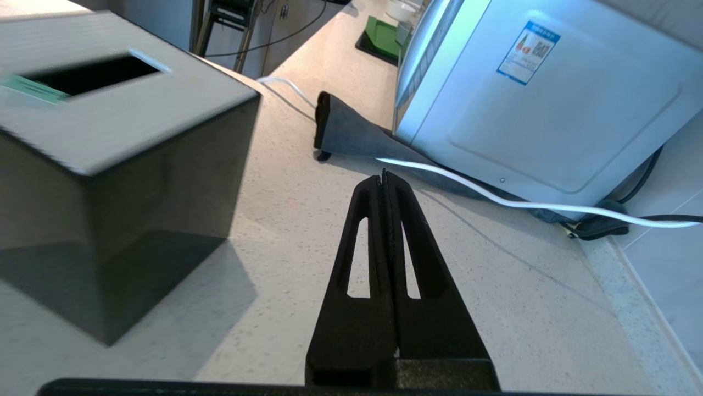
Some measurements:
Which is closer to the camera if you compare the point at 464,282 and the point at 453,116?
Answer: point at 464,282
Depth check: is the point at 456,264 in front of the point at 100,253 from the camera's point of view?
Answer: no
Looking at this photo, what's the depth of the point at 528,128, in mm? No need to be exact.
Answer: 445
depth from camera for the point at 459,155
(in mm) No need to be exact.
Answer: 492
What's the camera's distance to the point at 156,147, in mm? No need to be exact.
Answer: 167
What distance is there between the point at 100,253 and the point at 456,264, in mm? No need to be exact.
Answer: 325
